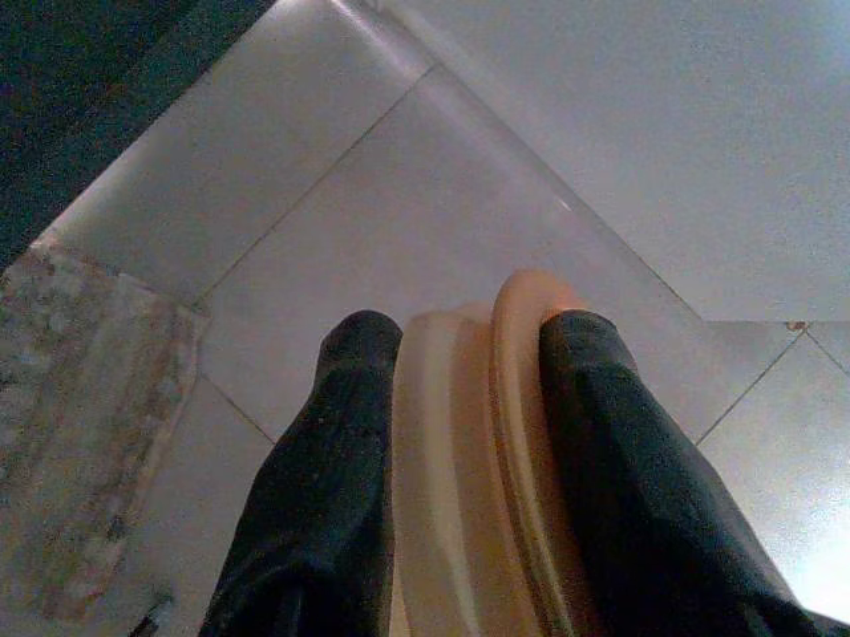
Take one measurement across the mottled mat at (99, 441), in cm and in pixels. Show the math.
Real size ~ 41.3 cm
Opposite edges: (99, 267), (99, 601)
Apparent size = 601 - 267 = 334 px
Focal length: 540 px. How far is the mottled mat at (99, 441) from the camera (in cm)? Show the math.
Depth = focal length * real size / apparent size = 540 * 41.3 / 334 = 66.8 cm
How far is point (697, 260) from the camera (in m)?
0.602
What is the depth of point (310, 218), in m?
0.701
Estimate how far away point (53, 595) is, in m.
0.657
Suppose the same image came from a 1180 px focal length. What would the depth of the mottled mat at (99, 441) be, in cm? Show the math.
Depth = focal length * real size / apparent size = 1180 * 41.3 / 334 = 145.9 cm
